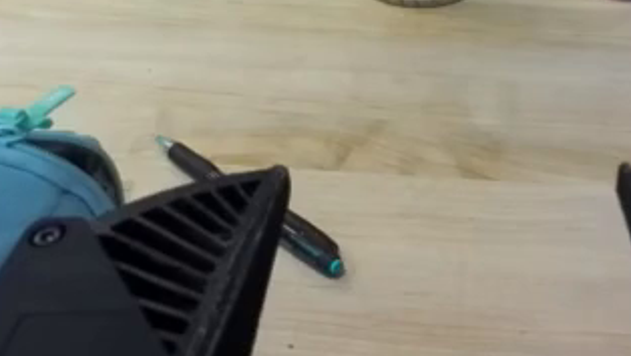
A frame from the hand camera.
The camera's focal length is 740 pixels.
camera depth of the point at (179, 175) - 0.424 metres
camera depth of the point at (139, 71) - 0.499 metres
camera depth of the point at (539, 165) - 0.394 metres
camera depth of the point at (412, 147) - 0.417 metres
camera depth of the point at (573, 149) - 0.400 metres
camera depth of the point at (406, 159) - 0.411 metres
